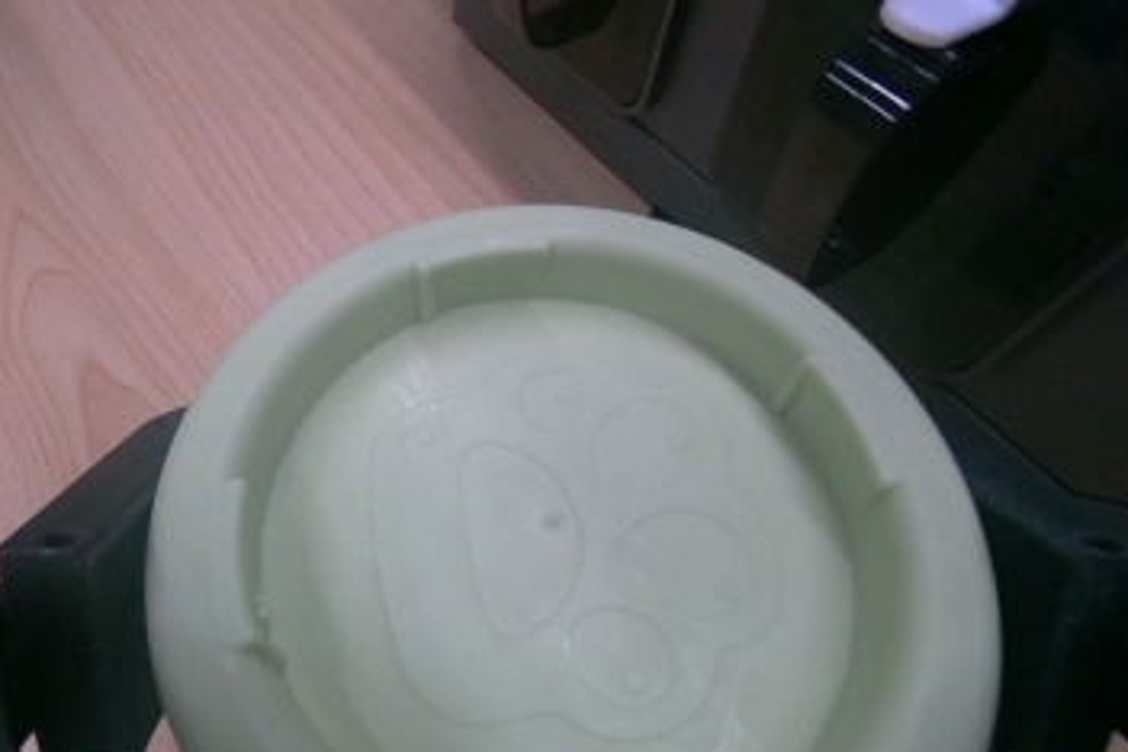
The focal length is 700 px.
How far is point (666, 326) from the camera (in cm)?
8.2
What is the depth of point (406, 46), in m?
0.279
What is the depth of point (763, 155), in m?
0.164
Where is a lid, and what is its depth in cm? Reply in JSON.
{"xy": [567, 531], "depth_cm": 7.0}
